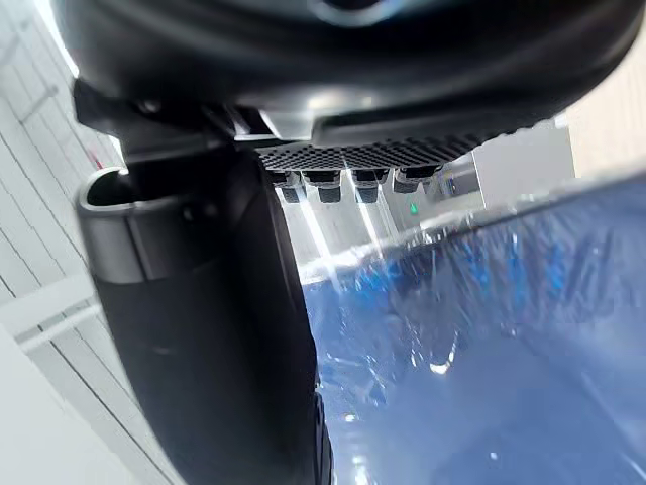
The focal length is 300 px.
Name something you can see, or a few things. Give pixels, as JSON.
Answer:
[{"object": "folder", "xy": [483, 354]}]

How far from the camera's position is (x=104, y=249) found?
4.9 centimetres

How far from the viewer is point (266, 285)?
0.06m

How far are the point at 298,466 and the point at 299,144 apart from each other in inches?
3.05

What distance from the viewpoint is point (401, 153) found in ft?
0.24

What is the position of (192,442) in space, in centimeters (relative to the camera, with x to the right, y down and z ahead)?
(-2.8, 3.9, 6.1)

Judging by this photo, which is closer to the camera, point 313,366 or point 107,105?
point 107,105

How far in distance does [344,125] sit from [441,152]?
0.090 ft

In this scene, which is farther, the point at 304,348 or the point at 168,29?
the point at 304,348

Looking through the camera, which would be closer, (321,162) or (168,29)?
(168,29)

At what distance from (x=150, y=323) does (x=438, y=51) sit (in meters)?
0.06

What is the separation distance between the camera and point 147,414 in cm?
6.5

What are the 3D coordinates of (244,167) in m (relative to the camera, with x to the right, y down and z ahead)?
(-0.016, -0.015, 0.059)

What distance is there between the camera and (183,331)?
5.2cm

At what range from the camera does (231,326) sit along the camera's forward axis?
0.177 ft

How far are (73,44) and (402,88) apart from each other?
0.05 m

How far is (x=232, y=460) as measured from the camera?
2.52 inches

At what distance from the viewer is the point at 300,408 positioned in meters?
0.07
